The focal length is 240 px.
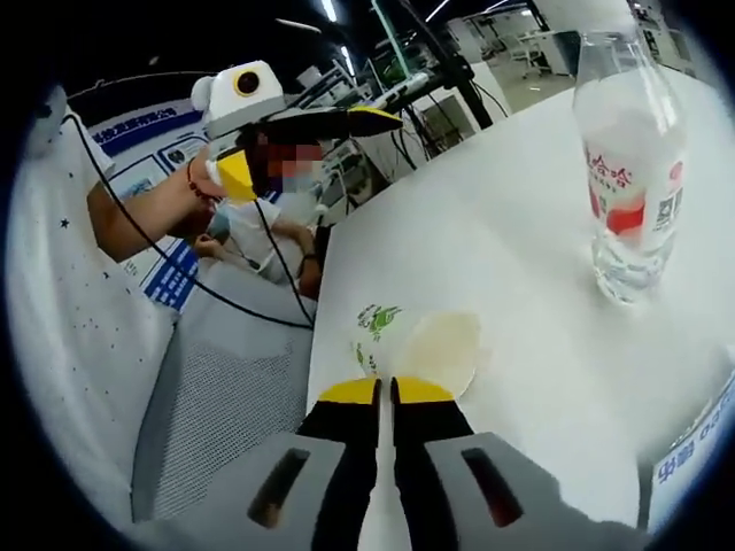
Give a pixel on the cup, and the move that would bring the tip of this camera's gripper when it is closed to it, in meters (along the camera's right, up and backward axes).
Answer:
(419, 344), offset (0.008, 0.017, 0.013)

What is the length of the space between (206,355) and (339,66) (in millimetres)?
4834

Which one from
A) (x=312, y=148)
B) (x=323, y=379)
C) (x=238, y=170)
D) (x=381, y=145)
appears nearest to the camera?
(x=238, y=170)

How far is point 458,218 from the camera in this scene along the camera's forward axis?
0.265 meters

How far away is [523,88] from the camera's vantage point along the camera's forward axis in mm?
2369

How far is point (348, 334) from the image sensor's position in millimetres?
253

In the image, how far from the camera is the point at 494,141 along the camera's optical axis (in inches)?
12.91

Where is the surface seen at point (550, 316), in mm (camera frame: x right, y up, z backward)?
(117, -34, -135)

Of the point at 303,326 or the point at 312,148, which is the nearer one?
the point at 312,148

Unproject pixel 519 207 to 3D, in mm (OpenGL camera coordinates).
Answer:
(143, 62, -214)

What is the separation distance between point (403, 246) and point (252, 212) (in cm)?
84.9

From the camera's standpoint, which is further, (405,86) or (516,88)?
(516,88)

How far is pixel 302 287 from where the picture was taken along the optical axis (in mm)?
761

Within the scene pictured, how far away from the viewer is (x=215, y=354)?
0.212 metres

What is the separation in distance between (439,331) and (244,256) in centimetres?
94.9

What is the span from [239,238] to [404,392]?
0.972 m

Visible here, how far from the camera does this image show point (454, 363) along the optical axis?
11.7 cm

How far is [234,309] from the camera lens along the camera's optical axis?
259 mm
